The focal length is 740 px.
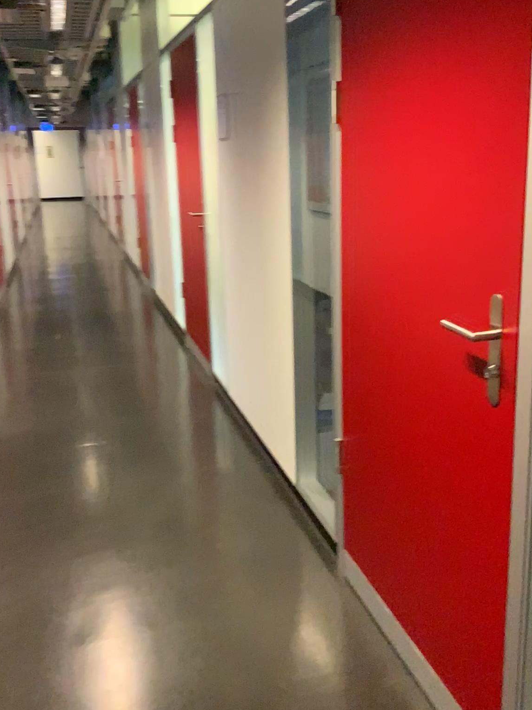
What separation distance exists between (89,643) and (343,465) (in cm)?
96

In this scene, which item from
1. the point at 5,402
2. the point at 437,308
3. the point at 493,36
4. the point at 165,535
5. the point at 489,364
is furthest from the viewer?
the point at 5,402

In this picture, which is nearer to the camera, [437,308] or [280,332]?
[437,308]

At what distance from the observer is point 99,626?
2.35 metres

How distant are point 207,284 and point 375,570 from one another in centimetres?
240

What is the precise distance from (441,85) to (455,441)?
0.80 m

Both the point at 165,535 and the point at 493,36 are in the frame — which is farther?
the point at 165,535

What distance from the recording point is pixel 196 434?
3847 millimetres

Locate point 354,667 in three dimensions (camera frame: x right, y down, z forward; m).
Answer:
(0.25, 0.88, 2.15)

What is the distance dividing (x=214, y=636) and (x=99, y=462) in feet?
4.72

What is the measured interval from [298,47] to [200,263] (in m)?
2.04

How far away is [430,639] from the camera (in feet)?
6.47

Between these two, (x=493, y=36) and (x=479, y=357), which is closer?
(x=493, y=36)

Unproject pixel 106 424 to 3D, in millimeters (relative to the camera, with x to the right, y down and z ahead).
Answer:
(-866, 372, 4035)

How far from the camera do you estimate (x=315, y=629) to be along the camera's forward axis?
2.32 metres

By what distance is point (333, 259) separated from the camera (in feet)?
8.68

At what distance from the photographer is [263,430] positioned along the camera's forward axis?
3.46 meters

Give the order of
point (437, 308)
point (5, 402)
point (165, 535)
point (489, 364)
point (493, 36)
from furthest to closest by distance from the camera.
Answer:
point (5, 402) → point (165, 535) → point (437, 308) → point (489, 364) → point (493, 36)

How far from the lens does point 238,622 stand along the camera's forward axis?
236 cm

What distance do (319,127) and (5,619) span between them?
195 centimetres

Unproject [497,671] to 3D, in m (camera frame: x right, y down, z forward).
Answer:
(0.50, 0.68, 1.65)

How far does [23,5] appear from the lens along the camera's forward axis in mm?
4001

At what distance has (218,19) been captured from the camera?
3286 millimetres
